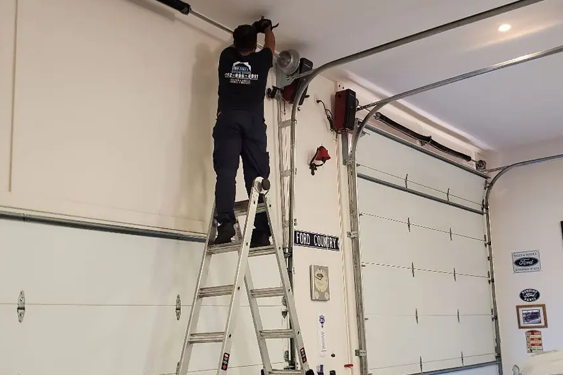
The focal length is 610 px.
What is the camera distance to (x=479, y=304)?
25.0ft

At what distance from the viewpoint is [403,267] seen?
625 centimetres

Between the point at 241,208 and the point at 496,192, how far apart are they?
5.37m

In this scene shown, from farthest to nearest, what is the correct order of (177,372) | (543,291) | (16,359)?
(543,291) → (177,372) → (16,359)

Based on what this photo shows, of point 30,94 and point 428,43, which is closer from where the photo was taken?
point 30,94

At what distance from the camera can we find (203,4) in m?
4.31

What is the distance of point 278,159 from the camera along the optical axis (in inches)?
192

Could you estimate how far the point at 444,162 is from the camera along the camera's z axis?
7.41m

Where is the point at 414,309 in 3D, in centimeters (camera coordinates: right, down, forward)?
(139, 127, 633)

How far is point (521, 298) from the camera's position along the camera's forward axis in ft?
25.7

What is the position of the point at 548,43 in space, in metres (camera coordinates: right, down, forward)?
(2.27, -1.23, 5.19)

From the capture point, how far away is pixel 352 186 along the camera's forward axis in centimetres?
563

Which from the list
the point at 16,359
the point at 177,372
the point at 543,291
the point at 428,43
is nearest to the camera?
the point at 16,359

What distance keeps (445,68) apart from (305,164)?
1.64 m

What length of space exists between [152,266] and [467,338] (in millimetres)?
4785

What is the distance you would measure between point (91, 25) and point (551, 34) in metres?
3.64

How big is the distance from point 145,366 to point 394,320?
3.05 meters

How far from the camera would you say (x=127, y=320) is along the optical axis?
3544 millimetres

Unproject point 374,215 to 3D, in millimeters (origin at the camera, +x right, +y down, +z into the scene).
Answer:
(903, 278, 5922)

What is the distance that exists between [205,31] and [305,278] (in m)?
2.08

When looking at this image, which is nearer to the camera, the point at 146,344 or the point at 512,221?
the point at 146,344

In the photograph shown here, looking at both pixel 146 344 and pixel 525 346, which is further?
pixel 525 346

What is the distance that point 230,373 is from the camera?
4081 millimetres
